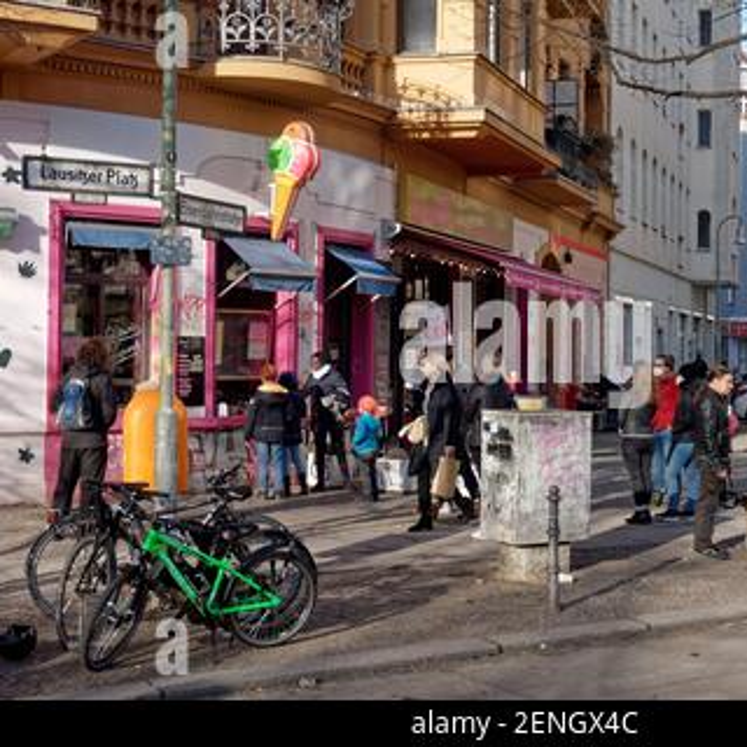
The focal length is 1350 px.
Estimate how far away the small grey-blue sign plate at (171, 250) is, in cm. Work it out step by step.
Opposite edges: (150, 249), (192, 249)
True size ≈ 29.4 cm
Size in the image = 192 - 150 = 42 px
Depth = focal length · true size / size in the image = 1350 · 29.4 / 42 = 945.0 cm
